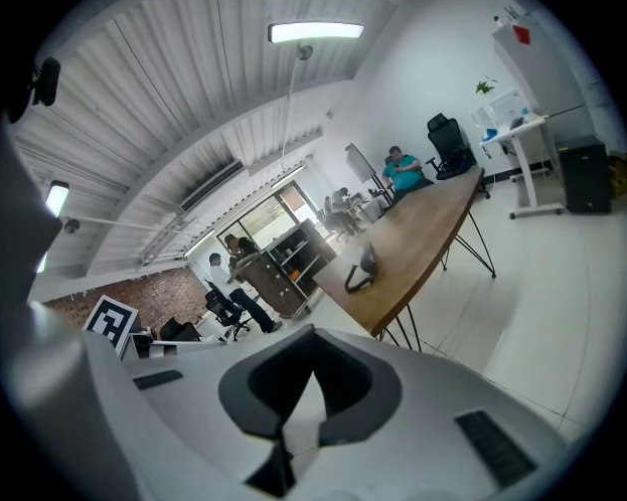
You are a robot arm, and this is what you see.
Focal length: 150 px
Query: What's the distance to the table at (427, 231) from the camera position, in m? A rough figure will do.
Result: 0.44
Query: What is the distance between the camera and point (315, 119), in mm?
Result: 2676
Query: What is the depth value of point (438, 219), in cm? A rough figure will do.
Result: 44
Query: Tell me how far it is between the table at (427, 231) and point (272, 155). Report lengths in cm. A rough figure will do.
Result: 354
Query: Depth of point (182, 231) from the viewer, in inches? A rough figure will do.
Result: 104
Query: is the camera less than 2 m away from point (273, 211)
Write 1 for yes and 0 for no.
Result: 0
